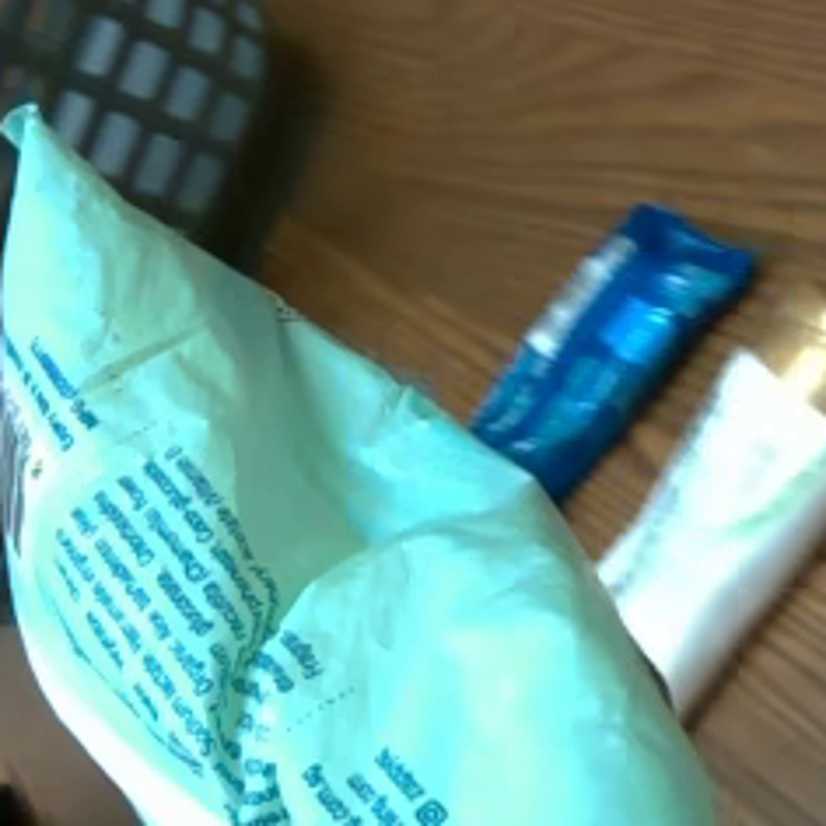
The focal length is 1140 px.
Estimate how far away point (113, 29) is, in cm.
48.5
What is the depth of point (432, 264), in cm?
48.8
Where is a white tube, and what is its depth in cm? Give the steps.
Location: (813, 404)
Endpoints: (684, 446), (816, 545)
Span in the image = √((816 - 684)² + (545 - 446)²) = 165 px
Physical span ≈ 4.6 cm
Distance from the camera = focal length · physical span / span in the image = 1140 · 4.6 / 165 = 31.8 cm
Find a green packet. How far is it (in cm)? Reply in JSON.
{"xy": [348, 680], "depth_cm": 8.9}
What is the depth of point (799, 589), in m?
0.342
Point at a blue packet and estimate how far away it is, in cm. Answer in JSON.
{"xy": [659, 281], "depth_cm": 36.6}
